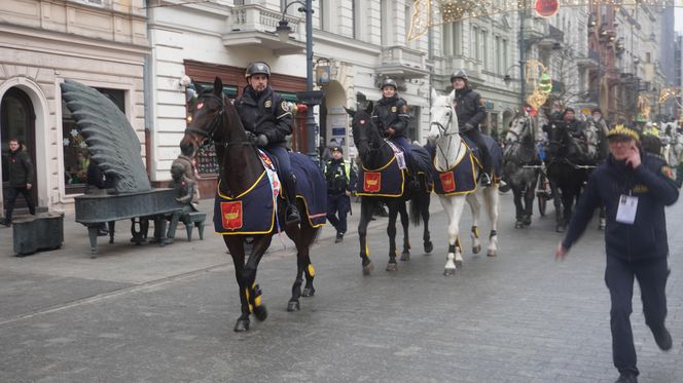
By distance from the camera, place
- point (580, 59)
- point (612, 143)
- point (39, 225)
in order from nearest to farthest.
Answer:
point (612, 143), point (39, 225), point (580, 59)

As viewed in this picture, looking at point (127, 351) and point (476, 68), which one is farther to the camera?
point (476, 68)

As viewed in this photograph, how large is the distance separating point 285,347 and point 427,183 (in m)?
5.17

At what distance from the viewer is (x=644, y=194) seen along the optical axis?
16.9 ft

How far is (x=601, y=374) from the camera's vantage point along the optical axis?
5402mm

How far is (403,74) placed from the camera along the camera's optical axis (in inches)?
1324

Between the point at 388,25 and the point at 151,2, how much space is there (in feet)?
49.1

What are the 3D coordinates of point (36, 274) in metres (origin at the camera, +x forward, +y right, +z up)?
(10.55, -4.26, -1.16)

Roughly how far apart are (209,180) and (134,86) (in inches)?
156

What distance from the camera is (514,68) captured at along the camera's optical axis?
1983 inches

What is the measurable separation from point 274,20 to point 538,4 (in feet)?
28.8

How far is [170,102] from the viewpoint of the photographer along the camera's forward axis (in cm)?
2173

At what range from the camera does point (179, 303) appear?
328 inches

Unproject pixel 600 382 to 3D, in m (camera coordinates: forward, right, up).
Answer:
(5.23, 1.79, -1.32)

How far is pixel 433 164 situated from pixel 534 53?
146 ft

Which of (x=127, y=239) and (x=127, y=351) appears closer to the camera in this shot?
(x=127, y=351)

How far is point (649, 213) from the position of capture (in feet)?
17.0

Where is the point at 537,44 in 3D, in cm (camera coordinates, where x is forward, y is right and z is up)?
(5219, 1354, 1016)

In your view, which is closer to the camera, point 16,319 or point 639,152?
point 639,152

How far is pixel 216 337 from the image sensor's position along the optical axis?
265 inches

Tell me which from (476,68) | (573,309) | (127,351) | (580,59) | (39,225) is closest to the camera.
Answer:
(127,351)

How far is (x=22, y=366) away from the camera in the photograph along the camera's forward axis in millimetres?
5902

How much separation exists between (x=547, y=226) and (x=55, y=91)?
468 inches
